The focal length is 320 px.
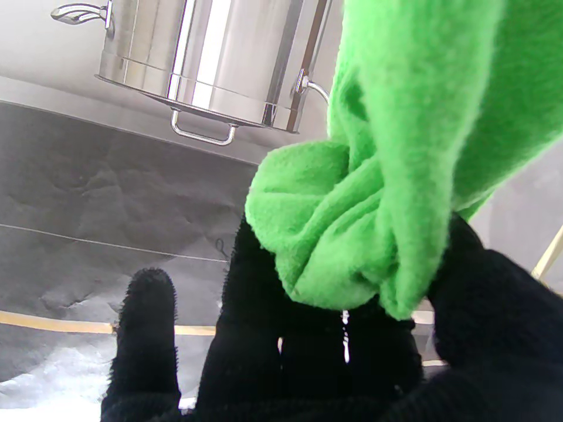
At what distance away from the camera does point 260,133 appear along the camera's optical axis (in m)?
0.494

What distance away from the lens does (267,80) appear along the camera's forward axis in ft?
1.557

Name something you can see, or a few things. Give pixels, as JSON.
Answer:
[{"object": "towel", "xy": [362, 234]}]

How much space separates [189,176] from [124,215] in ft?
0.365

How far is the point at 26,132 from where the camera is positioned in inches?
17.21

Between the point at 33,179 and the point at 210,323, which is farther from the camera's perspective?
the point at 210,323

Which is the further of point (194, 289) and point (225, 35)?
point (194, 289)

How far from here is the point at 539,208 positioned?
0.733 m

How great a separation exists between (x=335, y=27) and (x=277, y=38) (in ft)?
0.296

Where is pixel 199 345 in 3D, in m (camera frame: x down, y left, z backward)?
(0.246, 0.148, -0.593)

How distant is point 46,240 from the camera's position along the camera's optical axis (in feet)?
1.582

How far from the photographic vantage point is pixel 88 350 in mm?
541

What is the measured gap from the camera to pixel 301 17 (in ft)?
1.508

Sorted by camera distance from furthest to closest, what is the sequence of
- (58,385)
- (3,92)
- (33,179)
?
(58,385) > (33,179) > (3,92)

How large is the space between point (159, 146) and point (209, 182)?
0.086 meters

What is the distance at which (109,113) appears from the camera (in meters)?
0.454

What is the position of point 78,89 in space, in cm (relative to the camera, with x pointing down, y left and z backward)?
(-15.9, 26.5, -44.1)

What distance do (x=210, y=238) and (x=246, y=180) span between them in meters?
0.112
